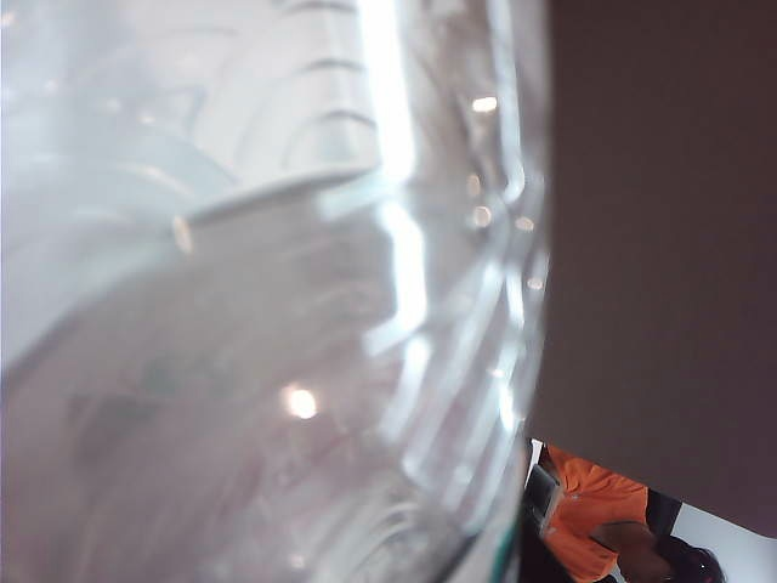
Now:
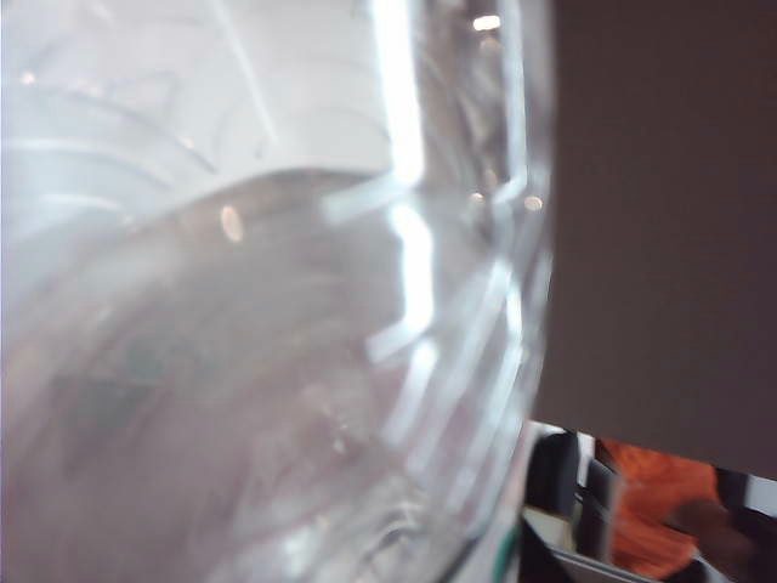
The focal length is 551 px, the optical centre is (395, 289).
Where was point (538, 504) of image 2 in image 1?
hidden
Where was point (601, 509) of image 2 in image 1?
[539, 516]
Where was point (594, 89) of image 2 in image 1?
[628, 106]
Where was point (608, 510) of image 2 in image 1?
[544, 518]
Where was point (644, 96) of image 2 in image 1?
[676, 123]
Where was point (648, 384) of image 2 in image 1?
[621, 405]
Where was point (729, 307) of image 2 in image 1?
[714, 345]
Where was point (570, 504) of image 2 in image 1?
hidden
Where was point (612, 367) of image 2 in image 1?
[589, 383]
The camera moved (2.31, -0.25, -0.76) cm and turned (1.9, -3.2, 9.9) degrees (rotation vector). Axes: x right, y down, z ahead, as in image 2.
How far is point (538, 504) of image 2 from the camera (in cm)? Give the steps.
In image 1: hidden, so can't triangulate
Depth by eye ≈ 82.7 cm
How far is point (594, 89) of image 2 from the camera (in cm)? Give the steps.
In image 1: (628, 106)
Lens distortion: small
With the camera's turn undone = (628, 106) rotated by (-1.9, 3.2, -9.9) degrees = (628, 82)
Parallax in x = 628 − 594 = 34 px
Pixels from centre = 628 − 395 = 233 px
Depth = (focal length × move right − pixels from centre × move ahead) / parallax = (551 × 2.31 − 233 × (-0.76)) / 34 = (1272.81 − (-177.08)) / 34 = 1449.89 / 34 = 42.6 cm
